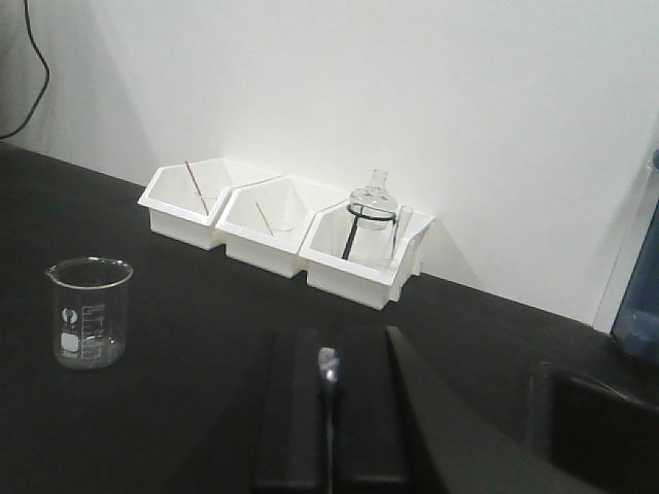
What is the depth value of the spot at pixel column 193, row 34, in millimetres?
The camera is 1028 mm from the spot at pixel column 193, row 34.

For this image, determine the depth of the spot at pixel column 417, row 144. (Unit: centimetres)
It's roughly 89.2 cm from the lens.

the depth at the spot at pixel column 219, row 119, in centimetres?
Maybe 104.8 cm.

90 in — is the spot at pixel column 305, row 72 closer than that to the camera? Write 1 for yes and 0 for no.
1

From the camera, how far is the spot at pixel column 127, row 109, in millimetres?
Close to 1142 mm.

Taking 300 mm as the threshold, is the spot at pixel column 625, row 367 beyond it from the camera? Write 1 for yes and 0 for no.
1

